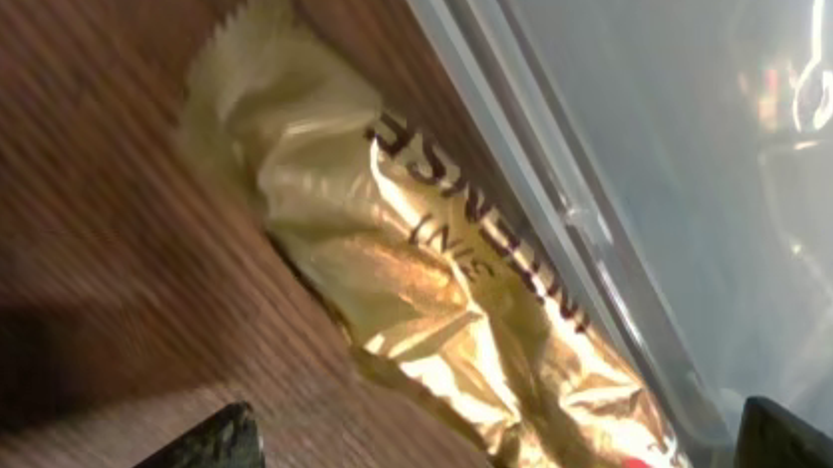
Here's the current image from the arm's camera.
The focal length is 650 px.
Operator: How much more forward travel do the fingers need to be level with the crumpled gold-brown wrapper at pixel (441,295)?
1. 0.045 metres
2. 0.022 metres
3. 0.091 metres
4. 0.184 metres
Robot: 2. 0.022 metres
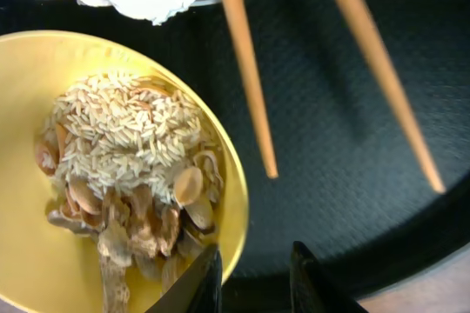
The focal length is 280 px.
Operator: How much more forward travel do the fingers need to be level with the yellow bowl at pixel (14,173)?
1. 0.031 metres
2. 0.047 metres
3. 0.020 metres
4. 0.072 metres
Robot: 2. 0.047 metres
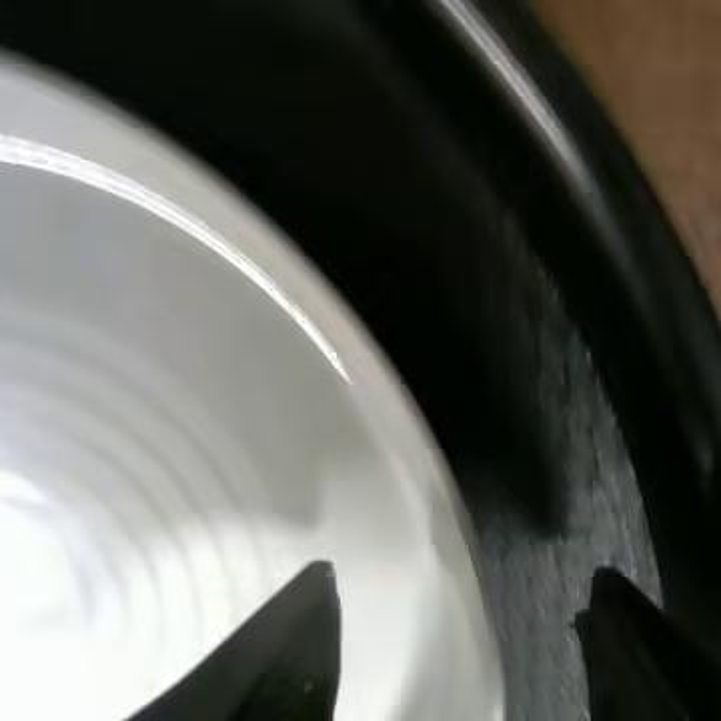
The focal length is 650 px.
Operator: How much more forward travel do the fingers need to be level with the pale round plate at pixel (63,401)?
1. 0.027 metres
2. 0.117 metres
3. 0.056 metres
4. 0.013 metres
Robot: 1. 0.027 metres
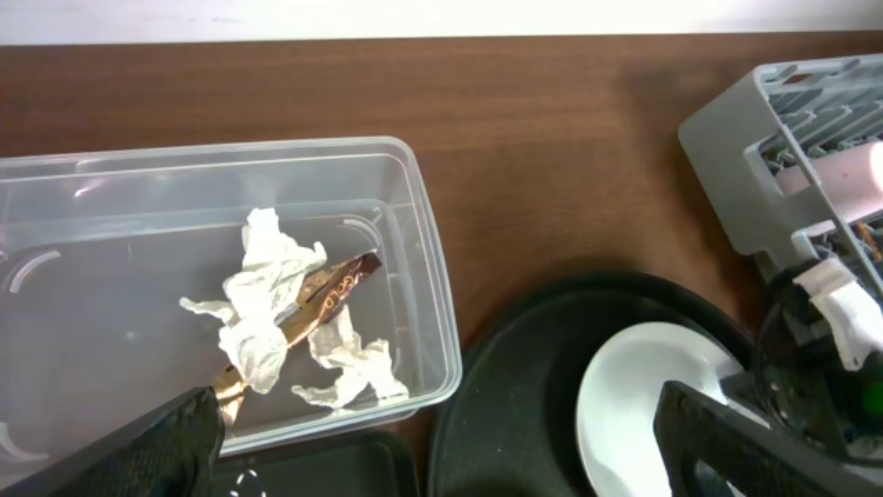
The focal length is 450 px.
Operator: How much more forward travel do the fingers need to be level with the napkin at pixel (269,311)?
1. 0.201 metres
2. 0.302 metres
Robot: 1. 0.201 metres
